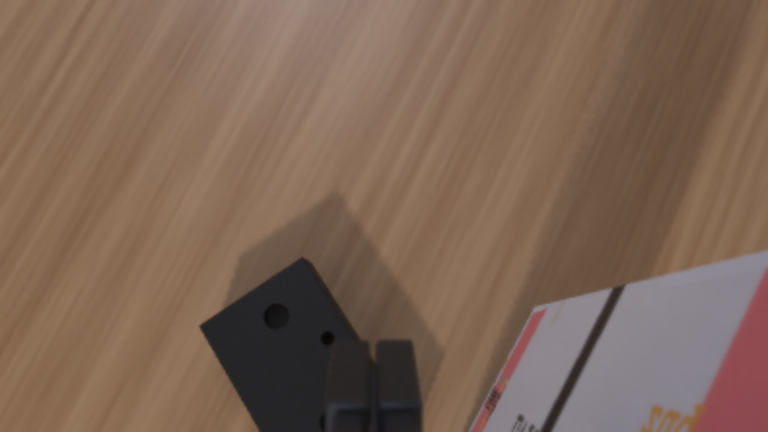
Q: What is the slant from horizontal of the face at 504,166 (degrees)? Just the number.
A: 0
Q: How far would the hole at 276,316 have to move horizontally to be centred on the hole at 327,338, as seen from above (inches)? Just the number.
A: 0.9
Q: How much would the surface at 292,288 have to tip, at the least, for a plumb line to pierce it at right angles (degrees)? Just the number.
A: 0
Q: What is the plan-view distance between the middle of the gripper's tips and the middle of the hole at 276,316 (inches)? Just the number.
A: 2.1
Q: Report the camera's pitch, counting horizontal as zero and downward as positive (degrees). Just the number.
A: 79
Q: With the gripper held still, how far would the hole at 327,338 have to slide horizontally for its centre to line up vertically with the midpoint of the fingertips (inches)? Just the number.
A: 1.2
